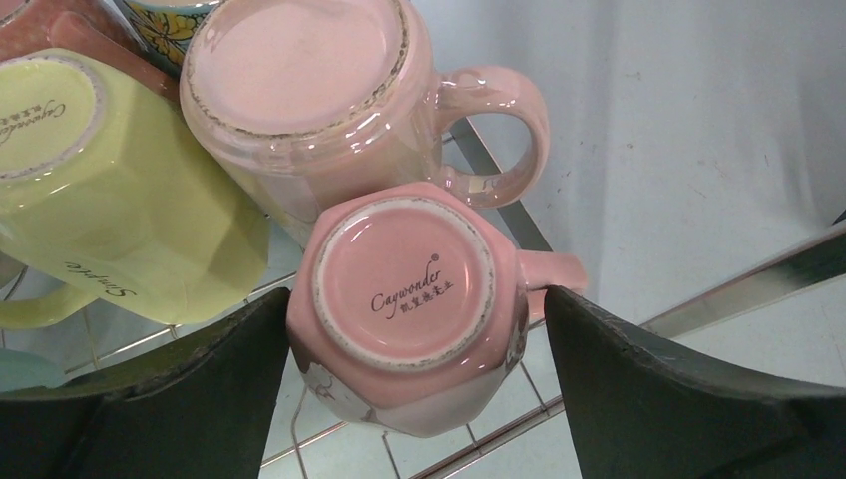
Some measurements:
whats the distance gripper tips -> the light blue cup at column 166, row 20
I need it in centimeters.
13.8 cm
